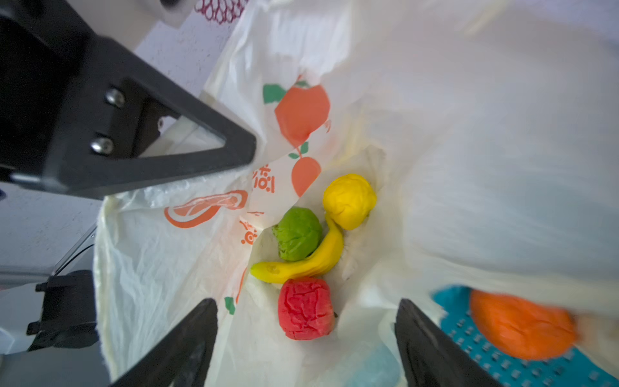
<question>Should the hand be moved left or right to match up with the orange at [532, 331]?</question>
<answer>right</answer>
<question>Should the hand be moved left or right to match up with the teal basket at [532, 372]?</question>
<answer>right</answer>
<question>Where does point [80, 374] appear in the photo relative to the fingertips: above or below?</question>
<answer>below</answer>
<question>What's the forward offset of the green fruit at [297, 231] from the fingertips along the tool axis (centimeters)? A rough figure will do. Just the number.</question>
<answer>17</answer>
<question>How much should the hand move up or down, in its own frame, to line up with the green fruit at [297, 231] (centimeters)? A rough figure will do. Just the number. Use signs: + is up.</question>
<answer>-9</answer>
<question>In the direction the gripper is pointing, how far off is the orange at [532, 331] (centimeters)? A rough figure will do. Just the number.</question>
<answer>5</answer>
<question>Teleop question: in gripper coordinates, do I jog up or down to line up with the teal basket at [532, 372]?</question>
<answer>down</answer>
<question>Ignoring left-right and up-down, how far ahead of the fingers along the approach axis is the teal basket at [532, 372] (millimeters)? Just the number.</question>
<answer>48</answer>
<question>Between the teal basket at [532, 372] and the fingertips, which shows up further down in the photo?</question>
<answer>the teal basket at [532, 372]</answer>
